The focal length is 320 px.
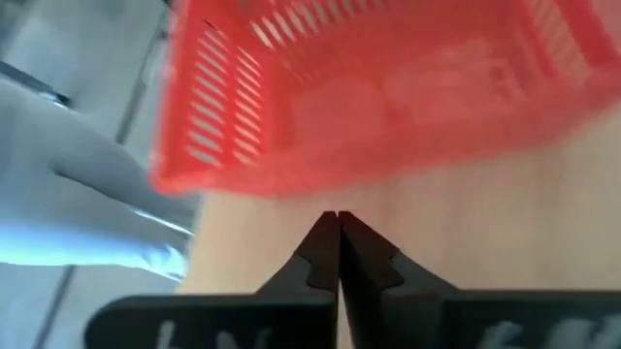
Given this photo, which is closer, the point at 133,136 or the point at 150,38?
the point at 133,136

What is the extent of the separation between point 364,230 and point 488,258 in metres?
0.162

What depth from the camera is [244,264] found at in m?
0.272

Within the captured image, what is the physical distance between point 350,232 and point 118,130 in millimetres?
1740

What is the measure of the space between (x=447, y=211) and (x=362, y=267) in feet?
0.583

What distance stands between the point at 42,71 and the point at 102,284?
5.522 feet

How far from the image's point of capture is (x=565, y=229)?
19.7 cm

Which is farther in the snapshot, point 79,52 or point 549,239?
point 79,52

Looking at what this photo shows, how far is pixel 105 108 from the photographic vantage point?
1.646 metres

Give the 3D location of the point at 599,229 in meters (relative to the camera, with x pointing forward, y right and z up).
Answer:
(0.191, 0.177, -0.035)

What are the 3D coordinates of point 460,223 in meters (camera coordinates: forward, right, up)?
(0.220, 0.105, -0.036)

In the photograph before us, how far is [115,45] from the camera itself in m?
1.842

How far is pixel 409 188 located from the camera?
0.789ft

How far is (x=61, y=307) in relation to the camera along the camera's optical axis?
4.448 feet

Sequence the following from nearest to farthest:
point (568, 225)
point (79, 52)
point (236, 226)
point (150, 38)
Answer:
1. point (568, 225)
2. point (236, 226)
3. point (150, 38)
4. point (79, 52)

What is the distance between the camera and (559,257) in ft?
0.635

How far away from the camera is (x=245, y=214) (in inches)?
11.32
